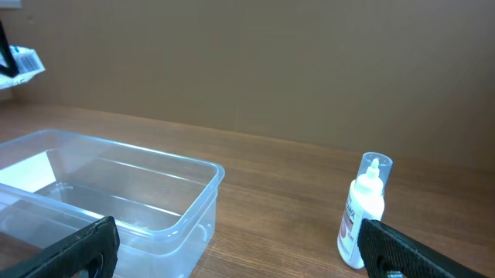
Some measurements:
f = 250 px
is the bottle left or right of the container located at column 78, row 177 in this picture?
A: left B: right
B: right
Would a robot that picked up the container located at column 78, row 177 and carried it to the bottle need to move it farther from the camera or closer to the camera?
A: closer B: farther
A: closer
